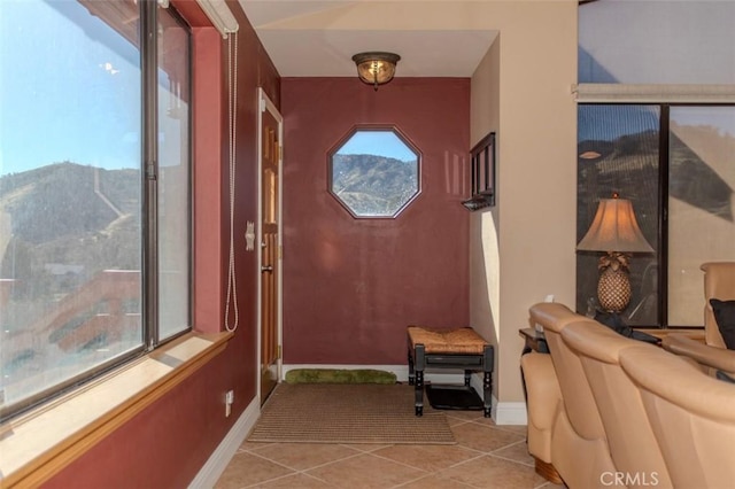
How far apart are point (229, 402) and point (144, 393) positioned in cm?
131

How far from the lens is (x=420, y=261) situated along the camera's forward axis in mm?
4855

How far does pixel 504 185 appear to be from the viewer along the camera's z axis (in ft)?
12.3

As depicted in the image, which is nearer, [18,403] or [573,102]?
[18,403]

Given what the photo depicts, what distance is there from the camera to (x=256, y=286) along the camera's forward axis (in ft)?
12.5

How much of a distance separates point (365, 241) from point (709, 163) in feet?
8.49

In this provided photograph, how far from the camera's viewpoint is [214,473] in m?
2.80

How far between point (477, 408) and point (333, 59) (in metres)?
2.75

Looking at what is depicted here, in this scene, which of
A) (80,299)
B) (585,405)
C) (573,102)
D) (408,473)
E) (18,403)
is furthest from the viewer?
(573,102)

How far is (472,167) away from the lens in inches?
183

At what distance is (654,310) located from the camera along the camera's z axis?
398 centimetres

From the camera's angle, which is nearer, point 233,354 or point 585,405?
point 585,405

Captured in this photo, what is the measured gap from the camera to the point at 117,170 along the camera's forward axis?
203 centimetres

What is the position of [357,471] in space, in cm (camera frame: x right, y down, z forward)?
(-5, 117, 298)

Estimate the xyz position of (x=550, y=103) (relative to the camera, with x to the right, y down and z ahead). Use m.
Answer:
(1.19, -0.92, 3.75)

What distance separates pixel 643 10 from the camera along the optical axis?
4.11m

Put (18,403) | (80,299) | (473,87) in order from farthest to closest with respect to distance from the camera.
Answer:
(473,87), (80,299), (18,403)

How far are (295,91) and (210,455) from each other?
309 centimetres

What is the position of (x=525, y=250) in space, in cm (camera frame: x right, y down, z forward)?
(103, 4, 377)

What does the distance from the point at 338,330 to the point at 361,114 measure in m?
1.83

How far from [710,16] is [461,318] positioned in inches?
113

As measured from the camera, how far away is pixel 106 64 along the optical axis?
1.93m

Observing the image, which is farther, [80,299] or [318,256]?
[318,256]
